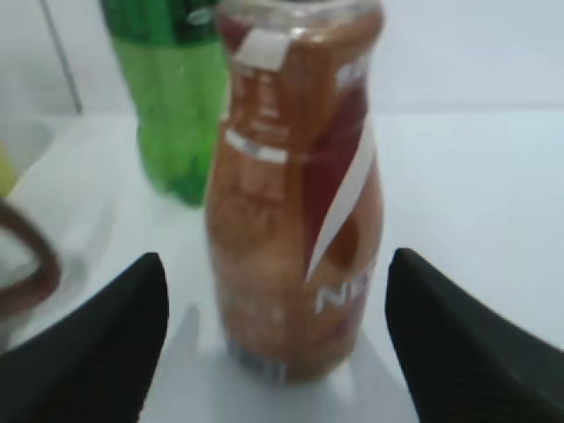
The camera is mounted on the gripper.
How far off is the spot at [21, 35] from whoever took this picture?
~38.3 centimetres.
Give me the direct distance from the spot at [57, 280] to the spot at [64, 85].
~24.2 centimetres.
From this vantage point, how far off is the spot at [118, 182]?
~33.6 centimetres.
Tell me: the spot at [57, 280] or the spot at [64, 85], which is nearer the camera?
The spot at [57, 280].
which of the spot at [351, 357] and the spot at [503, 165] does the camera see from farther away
The spot at [503, 165].
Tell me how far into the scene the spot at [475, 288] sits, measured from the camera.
~24.7 centimetres.
